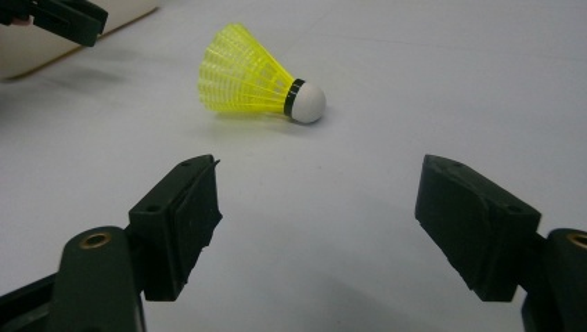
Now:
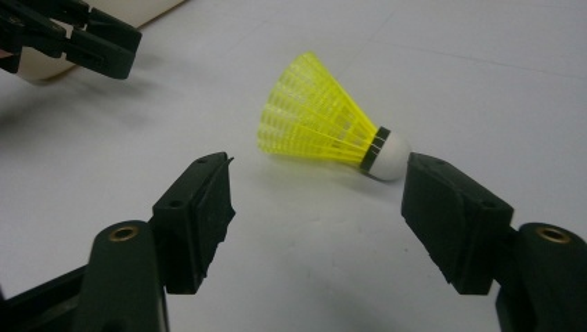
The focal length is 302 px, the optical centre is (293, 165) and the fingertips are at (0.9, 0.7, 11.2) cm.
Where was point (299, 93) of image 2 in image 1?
[229, 52]
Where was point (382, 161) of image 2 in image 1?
[299, 104]
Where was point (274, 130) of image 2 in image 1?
[211, 83]
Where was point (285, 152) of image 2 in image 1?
[223, 104]
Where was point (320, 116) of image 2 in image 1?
[247, 69]
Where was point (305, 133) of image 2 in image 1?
[236, 84]
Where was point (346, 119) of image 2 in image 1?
[269, 72]
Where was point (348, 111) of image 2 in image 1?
[270, 66]
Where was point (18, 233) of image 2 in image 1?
out of view
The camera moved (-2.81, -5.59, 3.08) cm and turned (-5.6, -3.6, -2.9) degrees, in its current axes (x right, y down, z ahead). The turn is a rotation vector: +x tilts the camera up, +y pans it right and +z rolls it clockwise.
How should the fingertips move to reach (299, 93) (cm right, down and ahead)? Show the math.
Same point in image 1: (229, 52)
Lens distortion: small
Without the rotation = (229, 52) rotated by (5.6, 3.6, 2.9) degrees = (253, 16)
Parallax in y = 16 - 93 = -77 px
Pixels from centre = 16 - 165 = -149 px
Depth = (focal length × move down - pixels from centre × move ahead) / parallax = (302 × (-5.59) - (-149) × 3.08) / (-77) = (-1688.18 - (-458.92)) / (-77) = -1229.26 / (-77) = 16.0 cm
Right of the camera = (x - centre x) × depth / focal length = (299 - 293) × 16.0 / 302 = 0.3 cm
Down from the camera = (y - centre y) × depth / focal length = (93 - 165) × 16.0 / 302 = -3.8 cm
Offset = (right, down, depth) - fingertips = (0.3, -3.8, 16.0) - (0.9, 0.7, 11.2) = (-0.6, -4.5, 4.8) cm
Is that point where the fingertips would close? no
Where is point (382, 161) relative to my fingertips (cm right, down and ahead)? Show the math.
Same point in image 1: (299, 104)
Lens distortion: small
Without the rotation = (299, 104) rotated by (5.6, 3.6, 2.9) degrees = (322, 73)
Parallax in y = 73 - 161 = -88 px
Pixels from centre = 73 - 165 = -92 px
Depth = (focal length × move down - pixels from centre × move ahead) / parallax = (302 × (-5.59) - (-92) × 3.08) / (-88) = (-1688.18 - (-283.36)) / (-88) = -1404.82 / (-88) = 16.0 cm
Right of the camera = (x - centre x) × depth / focal length = (382 - 293) × 16.0 / 302 = 4.7 cm
Down from the camera = (y - centre y) × depth / focal length = (161 - 165) × 16.0 / 302 = -0.2 cm
Offset = (right, down, depth) - fingertips = (4.7, -0.2, 16.0) - (0.9, 0.7, 11.2) = (3.8, -0.9, 4.8) cm
Is that point where the fingertips would close? no
